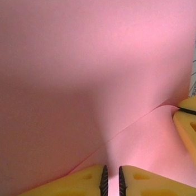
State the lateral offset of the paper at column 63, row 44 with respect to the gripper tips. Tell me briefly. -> From here, 0.015 metres to the left.
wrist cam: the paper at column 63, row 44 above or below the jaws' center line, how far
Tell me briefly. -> Estimate: 0.057 metres up.
